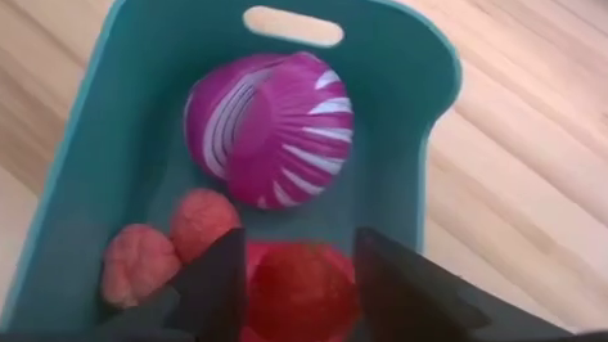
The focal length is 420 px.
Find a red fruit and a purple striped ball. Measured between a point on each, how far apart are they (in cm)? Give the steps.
Red fruit: at (300, 292), depth ~ 9.5 cm
Purple striped ball: at (270, 129), depth ~ 12.8 cm
Difference across the image ~ 4.1 cm
Depth difference = 12.8 - 9.5 = 3.3 cm
Straight-line distance = sqrt(difference across the image**2 + depth difference**2) = sqrt(4.1**2 + 3.3**2) = 5.3 cm
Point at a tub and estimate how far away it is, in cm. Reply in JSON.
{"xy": [116, 129], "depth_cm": 13.3}
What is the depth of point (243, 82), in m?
0.131
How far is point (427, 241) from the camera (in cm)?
17.2
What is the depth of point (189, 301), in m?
0.066
